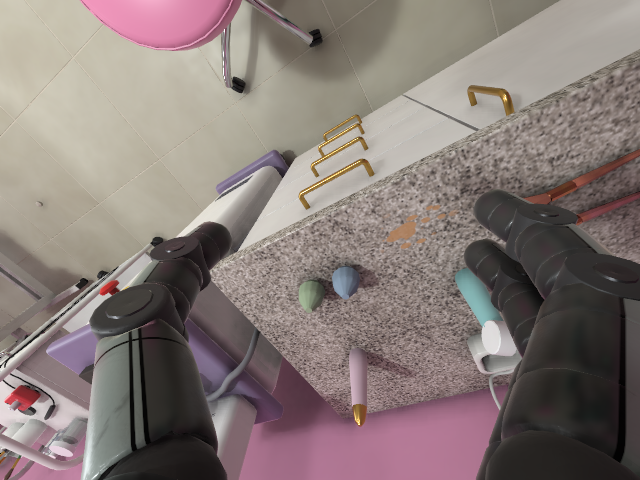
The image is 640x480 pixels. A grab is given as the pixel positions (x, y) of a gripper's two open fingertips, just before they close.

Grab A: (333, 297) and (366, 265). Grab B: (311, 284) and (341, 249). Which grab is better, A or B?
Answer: A

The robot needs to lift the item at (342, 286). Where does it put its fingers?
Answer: [[339, 297], [352, 259]]

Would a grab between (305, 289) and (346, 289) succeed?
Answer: No

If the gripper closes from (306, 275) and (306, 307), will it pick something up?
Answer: Yes

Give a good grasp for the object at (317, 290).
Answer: [[292, 291], [331, 293]]

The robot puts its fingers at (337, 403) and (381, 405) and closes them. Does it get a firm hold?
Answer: Yes

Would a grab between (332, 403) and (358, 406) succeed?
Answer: No

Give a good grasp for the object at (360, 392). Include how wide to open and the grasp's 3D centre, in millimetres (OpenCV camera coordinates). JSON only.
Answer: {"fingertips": [[345, 395], [374, 410]], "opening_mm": 60, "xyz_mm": [63, 258, 443]}

